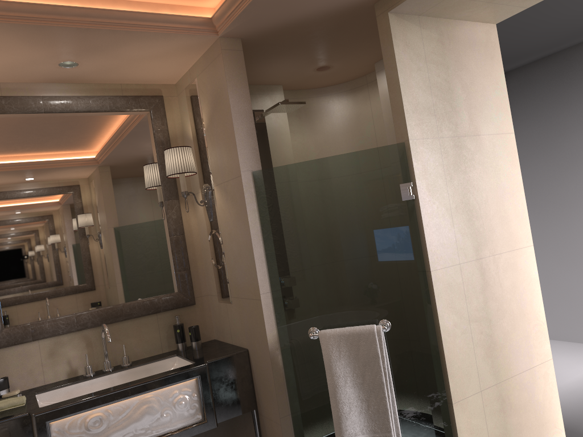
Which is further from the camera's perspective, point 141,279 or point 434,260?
point 141,279

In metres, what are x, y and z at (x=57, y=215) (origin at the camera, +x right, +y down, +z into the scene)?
(-1.29, -0.01, 2.79)

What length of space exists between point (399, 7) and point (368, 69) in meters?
1.22

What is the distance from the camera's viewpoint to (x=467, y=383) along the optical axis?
244 centimetres

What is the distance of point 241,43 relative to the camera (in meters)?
2.65

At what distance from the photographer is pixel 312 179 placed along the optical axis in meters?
5.88

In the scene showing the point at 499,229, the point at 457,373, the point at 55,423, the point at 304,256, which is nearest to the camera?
the point at 55,423

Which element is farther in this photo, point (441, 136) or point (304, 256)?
point (304, 256)

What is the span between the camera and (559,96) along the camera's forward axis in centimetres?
454

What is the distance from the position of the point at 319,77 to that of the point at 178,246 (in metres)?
1.56

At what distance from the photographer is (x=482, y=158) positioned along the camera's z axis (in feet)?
8.71

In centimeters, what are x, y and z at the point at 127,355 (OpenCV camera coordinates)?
(-95, 79, 292)

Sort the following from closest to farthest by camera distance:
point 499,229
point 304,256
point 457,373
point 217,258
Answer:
1. point 457,373
2. point 499,229
3. point 217,258
4. point 304,256

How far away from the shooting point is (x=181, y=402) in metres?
2.52

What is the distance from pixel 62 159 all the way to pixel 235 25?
123 cm

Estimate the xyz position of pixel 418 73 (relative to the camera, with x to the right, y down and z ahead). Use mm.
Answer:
(624, -714, 2477)

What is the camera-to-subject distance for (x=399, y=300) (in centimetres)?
556

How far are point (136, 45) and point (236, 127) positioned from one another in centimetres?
64

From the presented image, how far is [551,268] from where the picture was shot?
4816 mm

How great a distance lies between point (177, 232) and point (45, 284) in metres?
0.78

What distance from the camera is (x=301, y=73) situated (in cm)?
343

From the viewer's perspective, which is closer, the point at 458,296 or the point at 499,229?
the point at 458,296

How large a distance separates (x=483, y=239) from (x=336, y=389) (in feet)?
3.50
